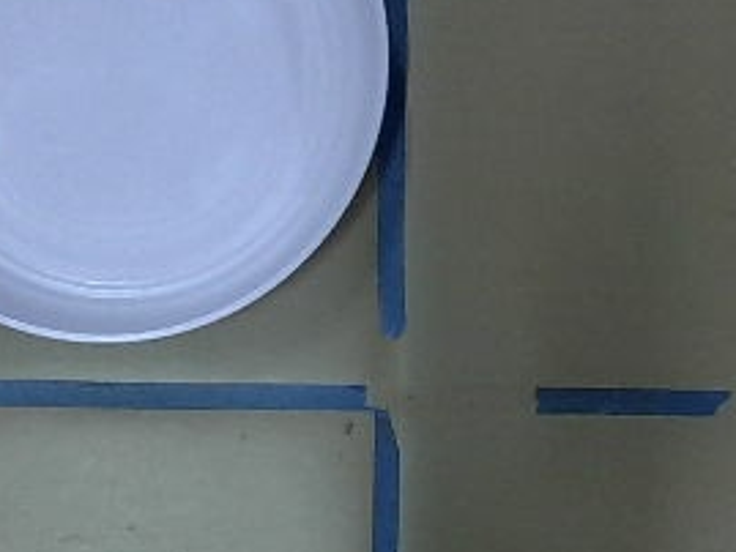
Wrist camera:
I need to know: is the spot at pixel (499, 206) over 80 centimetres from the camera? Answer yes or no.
no
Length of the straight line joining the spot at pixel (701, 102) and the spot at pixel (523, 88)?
The distance is about 6.7 centimetres.
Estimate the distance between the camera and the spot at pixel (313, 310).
The spot at pixel (313, 310) sits about 47.8 centimetres away.
